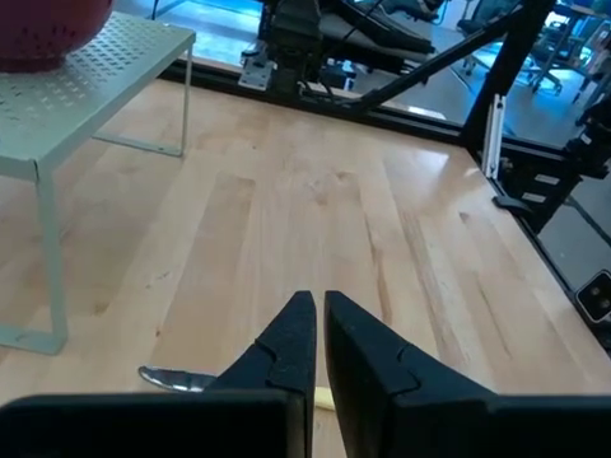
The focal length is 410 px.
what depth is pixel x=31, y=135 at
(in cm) About 20.7 cm.
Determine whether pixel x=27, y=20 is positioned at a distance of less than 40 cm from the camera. Yes.
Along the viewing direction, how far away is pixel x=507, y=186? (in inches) The depth is 33.3 in.
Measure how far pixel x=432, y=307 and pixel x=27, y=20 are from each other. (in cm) Roughly 39.0 cm.
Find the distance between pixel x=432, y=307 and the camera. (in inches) Close to 16.1 in.
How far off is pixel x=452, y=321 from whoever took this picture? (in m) That's 0.402 m.
